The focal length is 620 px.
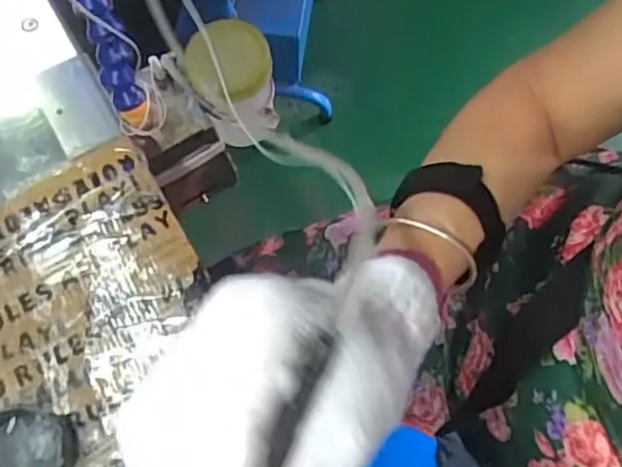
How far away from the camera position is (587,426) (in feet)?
1.23

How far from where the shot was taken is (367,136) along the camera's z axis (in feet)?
4.40

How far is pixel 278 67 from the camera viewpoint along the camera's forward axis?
1140mm

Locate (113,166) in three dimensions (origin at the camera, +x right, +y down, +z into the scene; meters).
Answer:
(-0.151, -0.053, 0.483)

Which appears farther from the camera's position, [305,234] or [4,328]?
[305,234]

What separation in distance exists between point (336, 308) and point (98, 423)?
0.26 metres

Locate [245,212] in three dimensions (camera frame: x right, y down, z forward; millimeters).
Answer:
(-75, -26, 722)

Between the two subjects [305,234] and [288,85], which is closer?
[305,234]

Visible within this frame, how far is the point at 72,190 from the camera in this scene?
0.48m

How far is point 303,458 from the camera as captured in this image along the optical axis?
21.9 centimetres

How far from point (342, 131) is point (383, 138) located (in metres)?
0.10

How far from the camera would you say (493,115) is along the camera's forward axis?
37.4cm

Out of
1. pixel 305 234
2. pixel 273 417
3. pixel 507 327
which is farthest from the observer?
pixel 305 234

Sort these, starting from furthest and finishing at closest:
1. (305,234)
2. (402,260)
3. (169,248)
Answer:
(305,234) > (169,248) > (402,260)

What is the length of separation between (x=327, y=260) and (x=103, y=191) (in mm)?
216

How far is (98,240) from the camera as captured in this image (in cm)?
46.6

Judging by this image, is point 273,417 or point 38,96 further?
point 38,96

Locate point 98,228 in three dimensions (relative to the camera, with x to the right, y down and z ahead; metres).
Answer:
(-0.155, -0.006, 0.469)

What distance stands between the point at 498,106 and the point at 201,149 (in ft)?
0.99

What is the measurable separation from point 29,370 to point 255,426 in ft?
0.96

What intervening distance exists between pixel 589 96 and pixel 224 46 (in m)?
0.32

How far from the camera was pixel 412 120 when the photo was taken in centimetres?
133.6

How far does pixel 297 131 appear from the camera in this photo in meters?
1.28
